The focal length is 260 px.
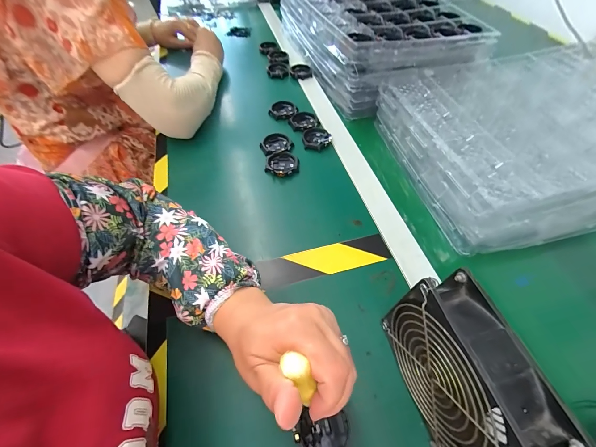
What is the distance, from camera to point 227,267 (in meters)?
0.24

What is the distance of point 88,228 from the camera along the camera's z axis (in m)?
0.22

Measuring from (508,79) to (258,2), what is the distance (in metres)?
0.89

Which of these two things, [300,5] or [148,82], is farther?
[300,5]

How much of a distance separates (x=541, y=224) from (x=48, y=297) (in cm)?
49.2

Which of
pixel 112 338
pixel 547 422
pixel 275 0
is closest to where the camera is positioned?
pixel 547 422

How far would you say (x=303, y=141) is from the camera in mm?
469

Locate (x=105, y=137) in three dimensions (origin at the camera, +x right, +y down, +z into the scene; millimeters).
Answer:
(-444, -200, 607)

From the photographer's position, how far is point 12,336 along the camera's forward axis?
0.483ft

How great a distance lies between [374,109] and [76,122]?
23.97 inches

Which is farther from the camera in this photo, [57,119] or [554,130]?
[57,119]

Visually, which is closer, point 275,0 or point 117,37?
point 117,37

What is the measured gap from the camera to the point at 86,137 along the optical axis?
21.96 inches

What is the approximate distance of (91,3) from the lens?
36.2 centimetres

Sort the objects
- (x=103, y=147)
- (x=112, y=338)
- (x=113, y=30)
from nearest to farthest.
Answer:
(x=112, y=338) < (x=113, y=30) < (x=103, y=147)

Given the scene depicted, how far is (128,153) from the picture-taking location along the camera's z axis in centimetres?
64.4

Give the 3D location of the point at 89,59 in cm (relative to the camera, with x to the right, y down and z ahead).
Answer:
(-30.5, -23.9, 38.3)

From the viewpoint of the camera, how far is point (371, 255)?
1.123 ft

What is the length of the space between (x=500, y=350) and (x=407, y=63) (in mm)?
487

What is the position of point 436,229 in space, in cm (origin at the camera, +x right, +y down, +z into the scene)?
(20.3, 0.9, 38.5)

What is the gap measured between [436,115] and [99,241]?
48.2cm

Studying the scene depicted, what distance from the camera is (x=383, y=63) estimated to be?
45.8 centimetres

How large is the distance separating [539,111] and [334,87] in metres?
0.35
